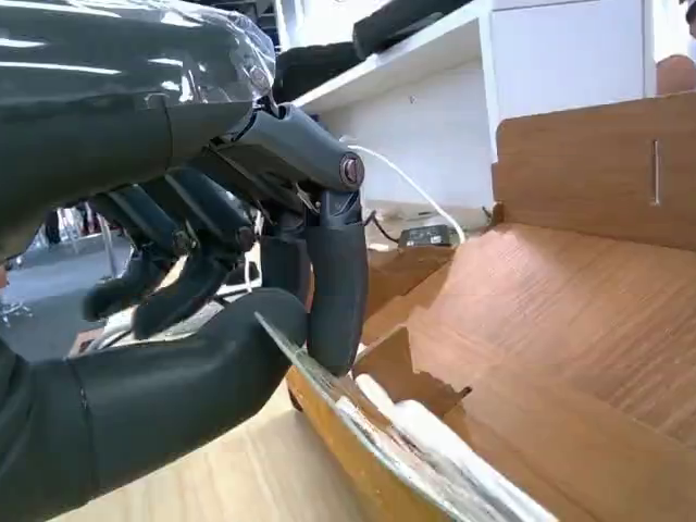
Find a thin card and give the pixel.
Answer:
(374, 429)

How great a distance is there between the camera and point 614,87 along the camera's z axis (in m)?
0.49

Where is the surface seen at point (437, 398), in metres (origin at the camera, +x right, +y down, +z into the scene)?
(0.034, 0.052, 0.178)

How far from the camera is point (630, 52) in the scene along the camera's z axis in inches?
19.15

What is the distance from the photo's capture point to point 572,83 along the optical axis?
0.47 meters

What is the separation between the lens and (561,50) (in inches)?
18.13

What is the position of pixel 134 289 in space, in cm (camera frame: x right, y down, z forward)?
(-8.1, 1.1, 17.2)

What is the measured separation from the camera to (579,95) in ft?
1.57

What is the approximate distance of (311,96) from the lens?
0.92m

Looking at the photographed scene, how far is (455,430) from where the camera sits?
0.562 feet

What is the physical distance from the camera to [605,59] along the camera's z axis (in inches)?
18.84
